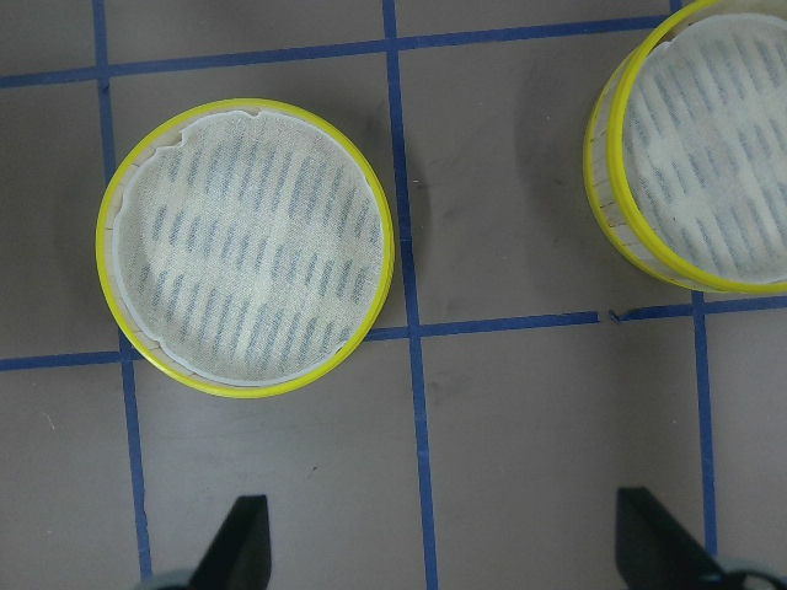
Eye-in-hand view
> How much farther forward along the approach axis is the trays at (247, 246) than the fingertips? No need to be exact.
0.29 m
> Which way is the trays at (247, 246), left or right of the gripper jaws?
left
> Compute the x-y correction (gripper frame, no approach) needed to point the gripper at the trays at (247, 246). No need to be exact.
left by 0.13 m; up by 0.07 m
